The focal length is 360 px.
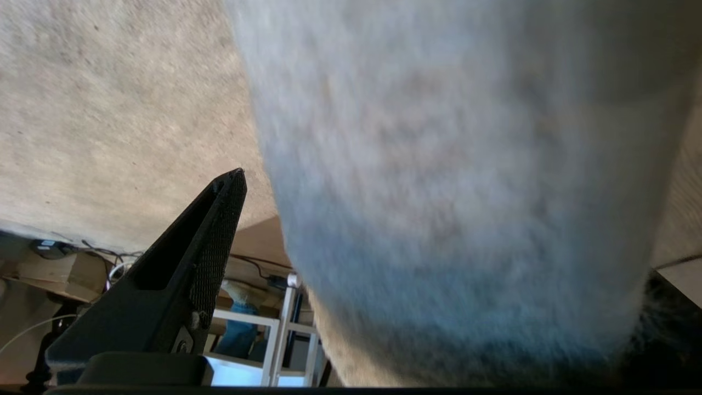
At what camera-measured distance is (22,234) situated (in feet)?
3.33

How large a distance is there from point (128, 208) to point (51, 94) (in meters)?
0.36

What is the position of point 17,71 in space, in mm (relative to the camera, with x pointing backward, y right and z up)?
(-324, -309, 124)

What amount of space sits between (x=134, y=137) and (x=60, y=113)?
73 mm

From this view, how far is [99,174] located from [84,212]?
263mm

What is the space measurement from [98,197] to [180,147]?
31.5cm

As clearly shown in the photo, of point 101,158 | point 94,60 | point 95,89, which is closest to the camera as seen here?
point 94,60

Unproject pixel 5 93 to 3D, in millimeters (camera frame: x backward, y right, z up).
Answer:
(-359, -354, 115)

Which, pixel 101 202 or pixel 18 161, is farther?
pixel 101 202

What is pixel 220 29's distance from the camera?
10.09 inches

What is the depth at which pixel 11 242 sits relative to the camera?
1.03 m

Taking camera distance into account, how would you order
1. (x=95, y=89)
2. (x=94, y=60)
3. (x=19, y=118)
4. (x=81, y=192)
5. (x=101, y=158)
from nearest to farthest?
(x=94, y=60) → (x=95, y=89) → (x=19, y=118) → (x=101, y=158) → (x=81, y=192)

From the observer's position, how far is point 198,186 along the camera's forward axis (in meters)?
0.54

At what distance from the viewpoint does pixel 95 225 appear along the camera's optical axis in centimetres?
82.3

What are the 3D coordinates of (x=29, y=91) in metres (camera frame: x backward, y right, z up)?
(-0.351, -0.323, 0.114)

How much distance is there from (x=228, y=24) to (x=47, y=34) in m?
0.15

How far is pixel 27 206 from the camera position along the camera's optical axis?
72.2cm

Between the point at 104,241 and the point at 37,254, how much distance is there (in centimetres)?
29.6

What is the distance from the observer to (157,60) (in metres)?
0.29

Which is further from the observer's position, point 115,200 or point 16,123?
point 115,200

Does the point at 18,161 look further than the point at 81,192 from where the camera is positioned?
No

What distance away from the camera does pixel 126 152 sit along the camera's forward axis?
45.4cm

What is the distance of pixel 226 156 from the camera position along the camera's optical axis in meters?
0.44
